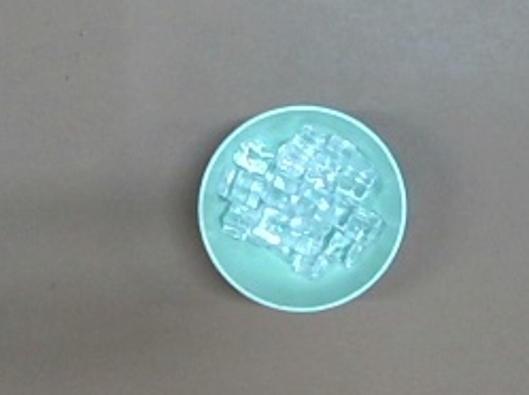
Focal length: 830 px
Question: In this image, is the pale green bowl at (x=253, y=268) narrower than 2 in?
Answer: no

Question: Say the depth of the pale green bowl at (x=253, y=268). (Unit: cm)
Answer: approx. 55.8 cm

